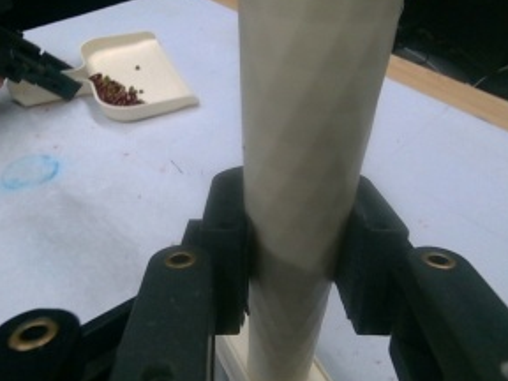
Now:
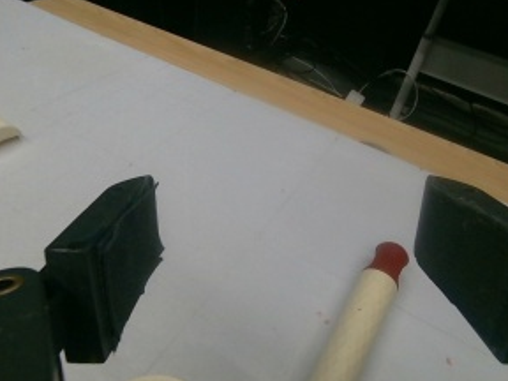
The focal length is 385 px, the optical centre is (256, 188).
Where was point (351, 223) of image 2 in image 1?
[451, 169]
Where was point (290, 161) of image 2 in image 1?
[404, 121]
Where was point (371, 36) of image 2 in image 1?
[494, 27]
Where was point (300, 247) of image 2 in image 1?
[408, 179]
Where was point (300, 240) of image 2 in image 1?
[409, 175]
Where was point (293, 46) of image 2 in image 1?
[407, 37]
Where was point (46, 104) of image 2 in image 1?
[221, 69]
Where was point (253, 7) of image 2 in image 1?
out of view
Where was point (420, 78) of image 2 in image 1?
out of view
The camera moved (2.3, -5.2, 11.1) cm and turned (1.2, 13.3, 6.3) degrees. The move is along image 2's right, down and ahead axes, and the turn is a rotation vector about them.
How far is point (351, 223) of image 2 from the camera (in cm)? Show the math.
Same point in image 1: (451, 169)
Lens distortion: small
Without the rotation = (451, 169) rotated by (-1.2, -13.3, -6.3) degrees = (346, 163)
Shift in y = 163 − 223 = -60 px
Pixels from centre = 163 − 188 = -25 px
Depth = (focal length × move down − pixels from centre × move ahead) ÷ shift = (385 × (-5.2) − (-25) × 11.1) ÷ (-60) = (-2002 − (-277.5)) ÷ (-60) = -1724.5 ÷ (-60) = 28.7 cm
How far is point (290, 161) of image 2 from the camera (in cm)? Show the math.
Same point in image 1: (404, 121)
Lens distortion: small
Without the rotation = (404, 121) rotated by (-1.2, -13.3, -6.3) degrees = (301, 123)
Shift in y = 123 − 161 = -38 px
Pixels from centre = 123 − 188 = -65 px
Depth = (focal length × move down − pixels from centre × move ahead) ÷ shift = (385 × (-5.2) − (-65) × 11.1) ÷ (-38) = (-2002 − (-721.5)) ÷ (-38) = -1280.5 ÷ (-38) = 33.7 cm
